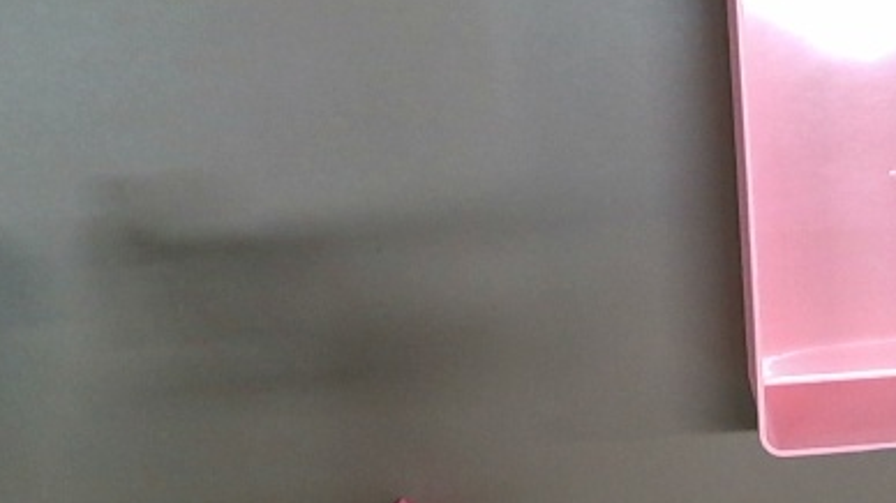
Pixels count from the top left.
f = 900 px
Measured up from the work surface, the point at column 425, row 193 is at 0.000 m.
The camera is 0.637 m above the work surface.
